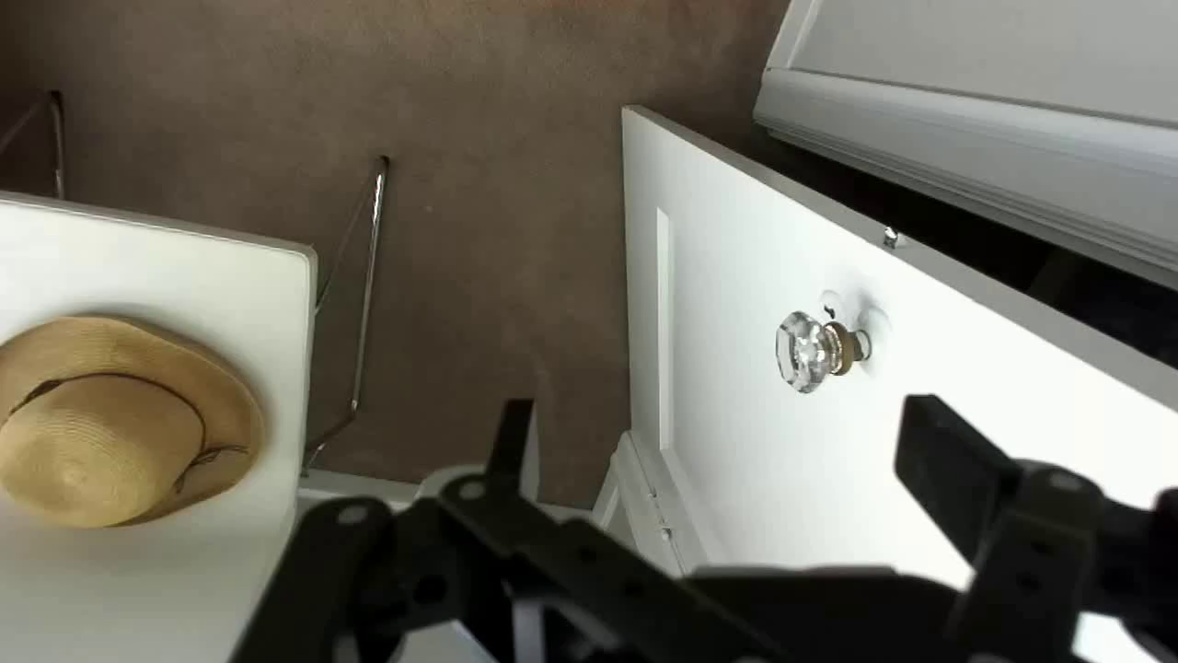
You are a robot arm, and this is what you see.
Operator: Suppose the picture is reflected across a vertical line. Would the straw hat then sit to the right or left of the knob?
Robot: Right
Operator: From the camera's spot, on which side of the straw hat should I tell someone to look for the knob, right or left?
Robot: Right
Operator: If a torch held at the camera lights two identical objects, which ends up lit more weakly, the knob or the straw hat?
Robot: The straw hat
